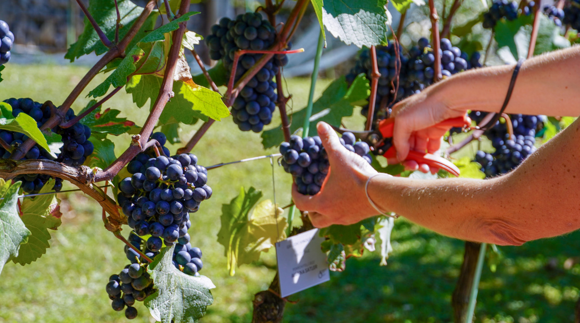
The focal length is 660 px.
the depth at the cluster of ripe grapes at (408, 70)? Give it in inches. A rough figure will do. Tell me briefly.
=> Maybe 39 inches.
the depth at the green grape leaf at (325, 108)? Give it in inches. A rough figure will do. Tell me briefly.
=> Maybe 39 inches.
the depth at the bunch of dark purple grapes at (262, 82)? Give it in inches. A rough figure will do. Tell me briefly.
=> Maybe 34 inches.
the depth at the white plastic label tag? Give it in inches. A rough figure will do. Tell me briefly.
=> Maybe 35 inches.
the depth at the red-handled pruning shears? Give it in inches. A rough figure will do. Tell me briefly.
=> Maybe 37 inches.
